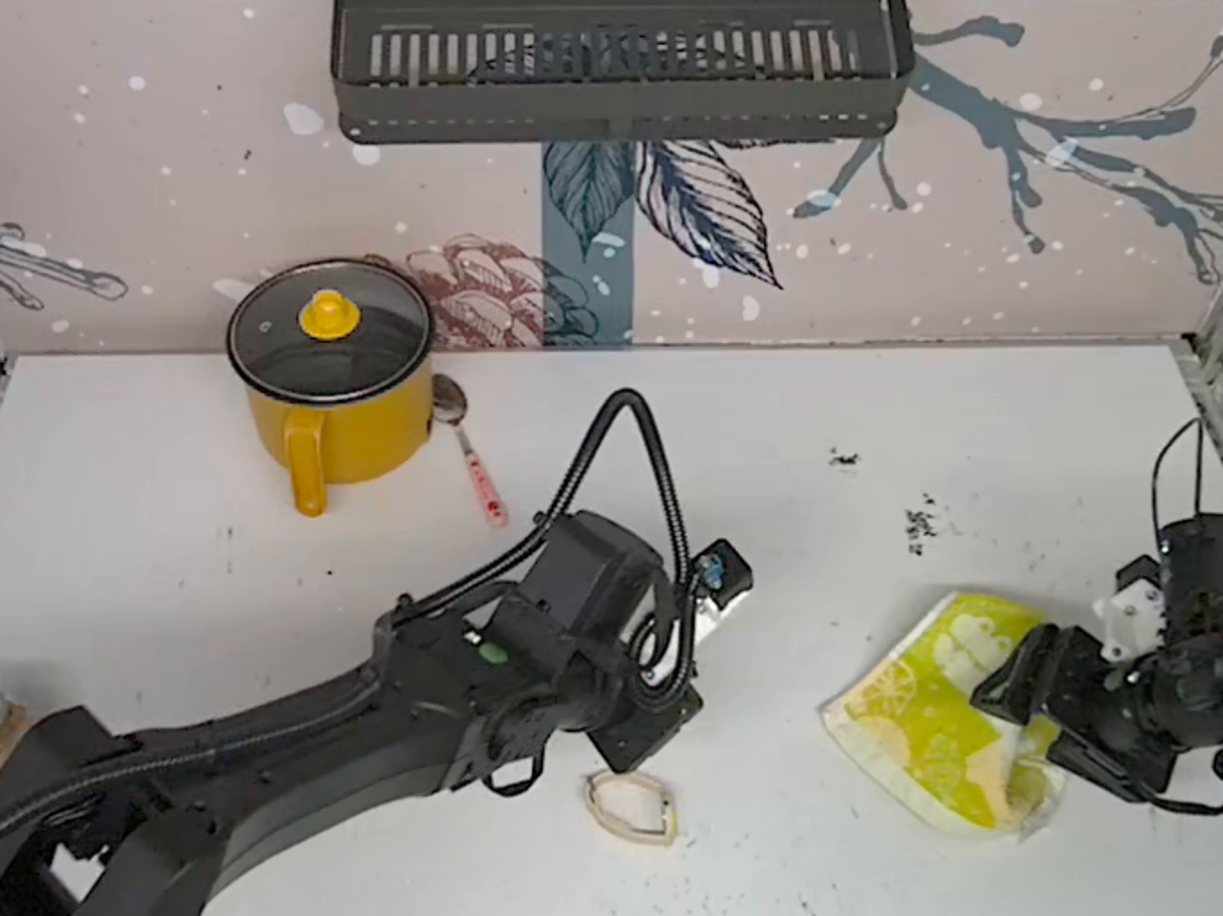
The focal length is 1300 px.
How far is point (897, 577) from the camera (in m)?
1.06
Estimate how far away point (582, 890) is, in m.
0.90
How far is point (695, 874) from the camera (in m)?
0.91
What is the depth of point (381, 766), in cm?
57.6
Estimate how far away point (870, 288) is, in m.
1.23
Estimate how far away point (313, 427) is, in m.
1.03
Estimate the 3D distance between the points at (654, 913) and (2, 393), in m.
0.78
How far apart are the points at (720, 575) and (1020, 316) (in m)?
0.62
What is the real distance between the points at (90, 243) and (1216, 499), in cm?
102.8
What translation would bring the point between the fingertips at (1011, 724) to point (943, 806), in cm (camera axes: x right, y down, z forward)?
-4.6, 5.8, 0.4
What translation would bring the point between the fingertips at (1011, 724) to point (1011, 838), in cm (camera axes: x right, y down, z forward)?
0.9, 8.6, 2.3
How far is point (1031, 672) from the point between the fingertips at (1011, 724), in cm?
9.4
